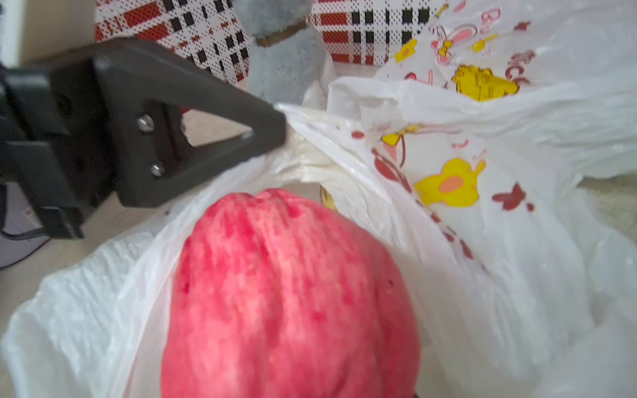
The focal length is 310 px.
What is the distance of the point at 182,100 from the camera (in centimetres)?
13.2

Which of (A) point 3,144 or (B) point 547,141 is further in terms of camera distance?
(B) point 547,141

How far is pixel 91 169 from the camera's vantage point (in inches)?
4.99

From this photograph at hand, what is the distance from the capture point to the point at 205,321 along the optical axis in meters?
0.061

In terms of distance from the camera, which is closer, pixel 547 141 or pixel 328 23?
pixel 547 141

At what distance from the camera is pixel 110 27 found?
522 millimetres

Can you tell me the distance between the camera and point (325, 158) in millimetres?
150

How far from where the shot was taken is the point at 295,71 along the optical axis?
1.428 ft

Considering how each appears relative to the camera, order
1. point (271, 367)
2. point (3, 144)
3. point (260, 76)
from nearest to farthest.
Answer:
point (271, 367) → point (3, 144) → point (260, 76)

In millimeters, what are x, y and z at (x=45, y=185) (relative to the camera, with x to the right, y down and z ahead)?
(-112, -5, 114)

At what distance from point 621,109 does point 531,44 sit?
17.1 cm

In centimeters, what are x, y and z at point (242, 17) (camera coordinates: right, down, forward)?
(-10.5, -22.9, 42.2)

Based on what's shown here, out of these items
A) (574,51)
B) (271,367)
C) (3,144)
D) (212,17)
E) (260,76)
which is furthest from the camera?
(212,17)

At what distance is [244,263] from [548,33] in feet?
1.451

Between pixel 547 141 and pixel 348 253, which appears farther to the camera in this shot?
pixel 547 141

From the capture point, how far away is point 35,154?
10.8 centimetres

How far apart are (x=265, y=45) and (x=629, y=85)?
375 millimetres

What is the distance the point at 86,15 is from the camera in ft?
0.436

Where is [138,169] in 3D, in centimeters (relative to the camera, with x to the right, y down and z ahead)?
(-8.7, -1.3, 13.9)

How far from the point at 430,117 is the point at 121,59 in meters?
0.270

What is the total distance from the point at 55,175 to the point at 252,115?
0.280ft

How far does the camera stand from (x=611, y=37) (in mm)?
352
